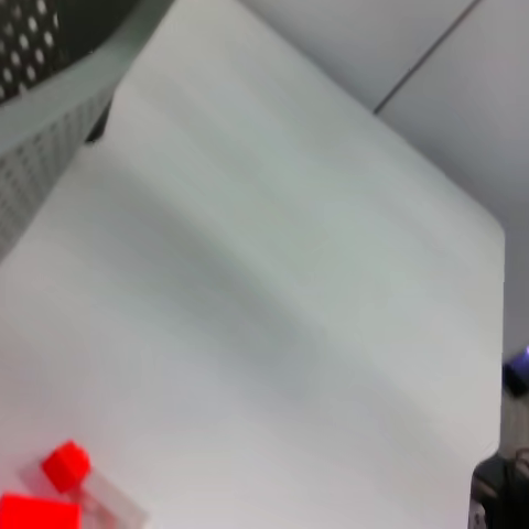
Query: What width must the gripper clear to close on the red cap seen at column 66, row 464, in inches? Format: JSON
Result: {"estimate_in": 0.7}
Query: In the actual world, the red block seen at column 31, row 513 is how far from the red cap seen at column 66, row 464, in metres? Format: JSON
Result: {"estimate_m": 0.025}
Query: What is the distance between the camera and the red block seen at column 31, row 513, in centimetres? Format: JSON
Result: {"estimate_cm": 25.7}
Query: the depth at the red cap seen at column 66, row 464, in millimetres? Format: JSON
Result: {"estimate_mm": 277}
